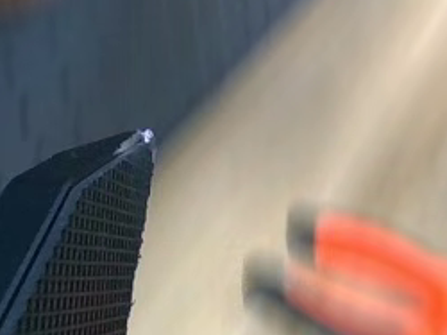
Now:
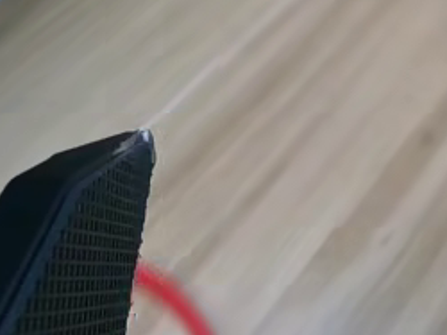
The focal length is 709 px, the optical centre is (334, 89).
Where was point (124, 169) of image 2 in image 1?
on the gripper
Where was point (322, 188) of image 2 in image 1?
out of view
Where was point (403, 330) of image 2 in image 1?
out of view
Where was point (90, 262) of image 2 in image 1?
on the gripper
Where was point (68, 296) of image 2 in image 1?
on the gripper
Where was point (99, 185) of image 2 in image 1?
on the gripper
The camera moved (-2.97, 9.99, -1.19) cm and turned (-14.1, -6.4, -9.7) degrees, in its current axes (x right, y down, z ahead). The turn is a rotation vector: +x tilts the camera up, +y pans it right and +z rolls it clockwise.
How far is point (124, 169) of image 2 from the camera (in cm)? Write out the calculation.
Same point in image 1: it moves with the camera, so can't triangulate
Depth by eye ≈ 9.2 cm
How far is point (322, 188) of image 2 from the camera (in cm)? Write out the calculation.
Same point in image 1: out of view, so can't triangulate
Depth by eye ≈ 28.6 cm
